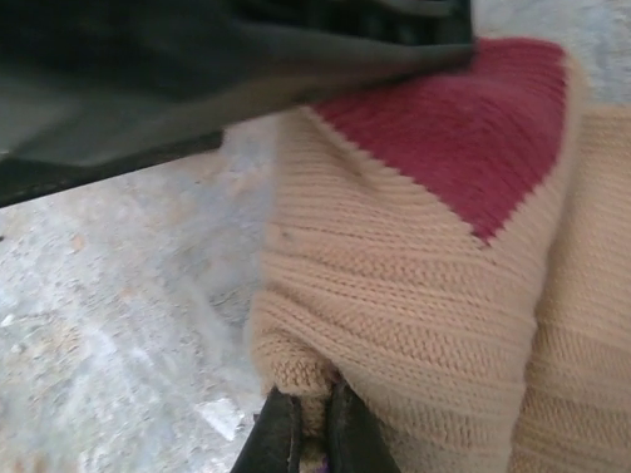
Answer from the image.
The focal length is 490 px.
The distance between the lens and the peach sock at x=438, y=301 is 8.1 centimetres.
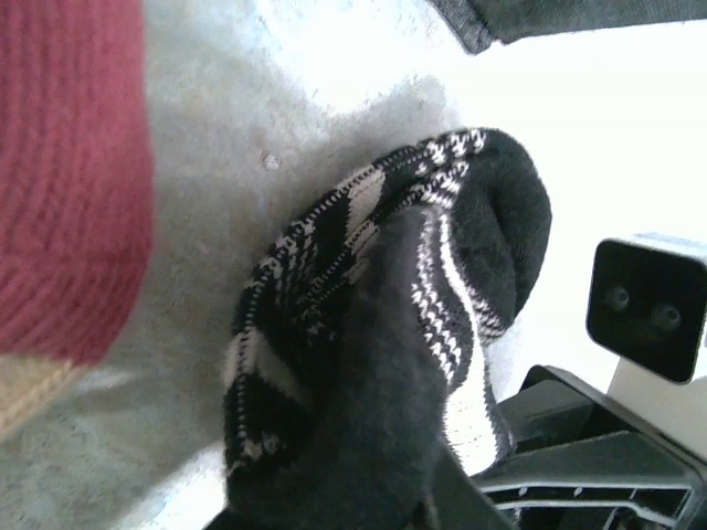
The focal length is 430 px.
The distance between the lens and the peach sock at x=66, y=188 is 3.8 centimetres.
